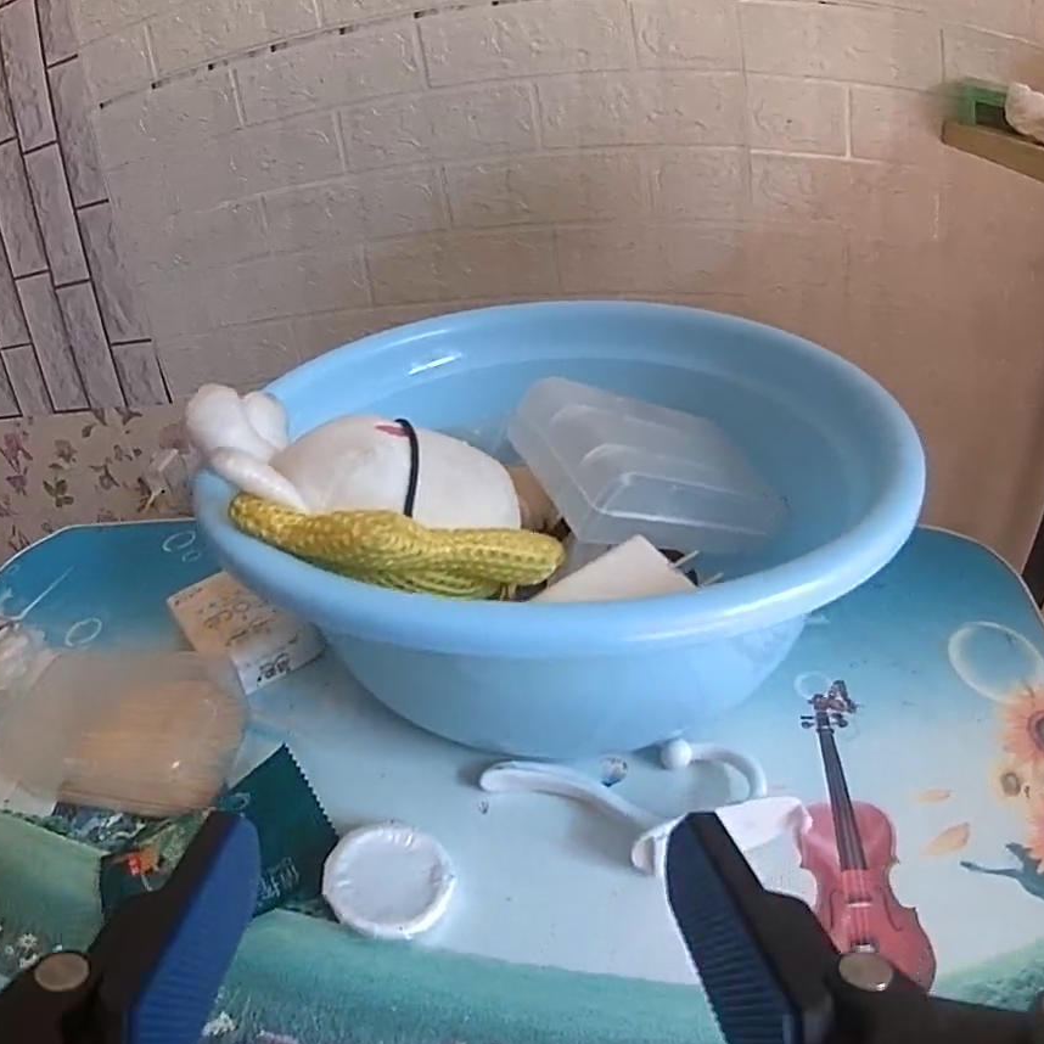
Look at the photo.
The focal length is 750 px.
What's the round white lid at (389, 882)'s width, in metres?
0.038 metres
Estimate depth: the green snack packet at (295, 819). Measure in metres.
0.231 metres
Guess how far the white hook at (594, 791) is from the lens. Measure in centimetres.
23.0 centimetres
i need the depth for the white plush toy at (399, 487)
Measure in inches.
8.0 inches
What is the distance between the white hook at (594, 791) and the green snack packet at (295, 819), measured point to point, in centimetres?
9.6 centimetres
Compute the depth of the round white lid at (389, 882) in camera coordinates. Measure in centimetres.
20.9 centimetres
